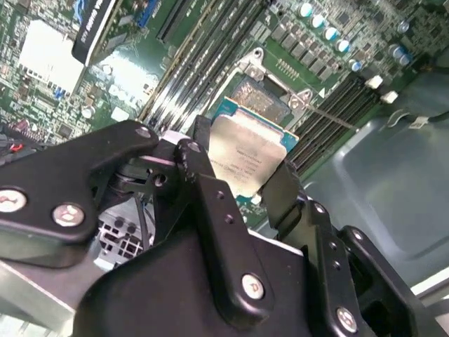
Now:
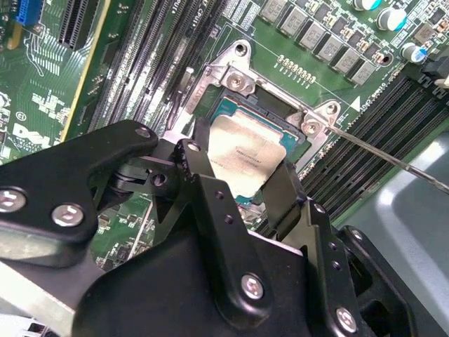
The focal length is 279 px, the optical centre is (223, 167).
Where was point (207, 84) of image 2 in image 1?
[235, 72]
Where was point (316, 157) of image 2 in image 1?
[296, 125]
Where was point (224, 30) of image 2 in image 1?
[249, 42]
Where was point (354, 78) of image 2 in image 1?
[321, 76]
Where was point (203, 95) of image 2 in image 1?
[232, 79]
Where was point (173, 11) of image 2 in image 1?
[222, 29]
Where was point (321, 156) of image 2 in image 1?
[300, 125]
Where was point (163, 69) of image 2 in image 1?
[211, 61]
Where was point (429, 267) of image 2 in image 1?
[355, 189]
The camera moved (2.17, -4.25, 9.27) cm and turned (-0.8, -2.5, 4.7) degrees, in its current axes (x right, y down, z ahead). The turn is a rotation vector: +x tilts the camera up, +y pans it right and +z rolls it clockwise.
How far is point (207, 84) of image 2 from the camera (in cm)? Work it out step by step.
Same point in image 1: (235, 72)
Lens distortion: small
Without the rotation = (235, 72) rotated by (0.8, 2.5, -4.7) degrees = (239, 66)
Disparity in x = 239 - 207 = 32 px
Pixels from centre = 239 - 223 = 16 px
Depth = (focal length * move right - pixels from centre * move ahead) / disparity = (279 * 2.17 - 16 * 9.27) / 32 = (605.43 - 148.32) / 32 = 457.11 / 32 = 14.3 cm
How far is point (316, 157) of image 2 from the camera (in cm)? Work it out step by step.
Same point in image 1: (296, 125)
Lens distortion: small
Without the rotation = (296, 125) rotated by (0.8, 2.5, -4.7) degrees = (305, 114)
Disparity in y = 114 - 157 = -43 px
Pixels from centre = 114 - 167 = -53 px
Depth = (focal length * move down - pixels from centre * move ahead) / disparity = (279 * (-4.25) - (-53) * 9.27) / (-43) = (-1185.75 - (-491.31)) / (-43) = -694.44 / (-43) = 16.1 cm
